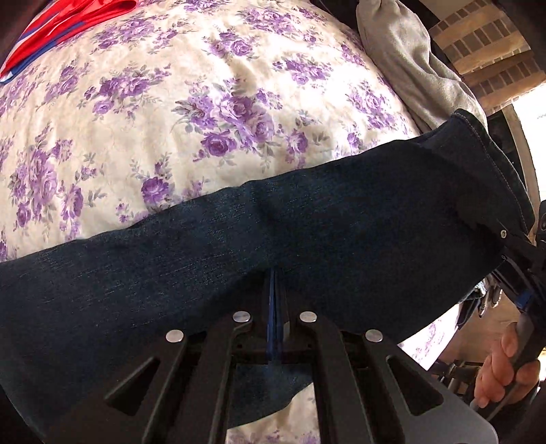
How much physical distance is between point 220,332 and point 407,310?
108 millimetres

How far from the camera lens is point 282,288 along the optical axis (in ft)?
0.325

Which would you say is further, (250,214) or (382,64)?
(382,64)

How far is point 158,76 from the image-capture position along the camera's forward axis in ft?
0.350

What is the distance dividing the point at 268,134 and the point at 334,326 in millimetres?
122

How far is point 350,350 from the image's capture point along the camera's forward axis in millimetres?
63

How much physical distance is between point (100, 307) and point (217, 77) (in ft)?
0.548

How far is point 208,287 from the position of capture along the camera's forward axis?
0.100 meters

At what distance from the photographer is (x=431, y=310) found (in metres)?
0.097

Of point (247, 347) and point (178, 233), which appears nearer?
point (247, 347)

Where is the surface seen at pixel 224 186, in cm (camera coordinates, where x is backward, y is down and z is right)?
(-11.8, -2.2, -2.7)

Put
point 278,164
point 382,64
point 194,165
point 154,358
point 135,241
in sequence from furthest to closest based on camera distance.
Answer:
point 382,64 > point 278,164 > point 194,165 > point 135,241 > point 154,358

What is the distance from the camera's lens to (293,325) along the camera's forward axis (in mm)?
75

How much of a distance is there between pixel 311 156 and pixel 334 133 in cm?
3.6

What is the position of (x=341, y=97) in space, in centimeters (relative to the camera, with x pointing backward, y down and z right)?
(-16.7, -12.2, 6.8)

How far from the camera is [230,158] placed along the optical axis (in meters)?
0.121

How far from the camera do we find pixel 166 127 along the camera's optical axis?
0.107 meters
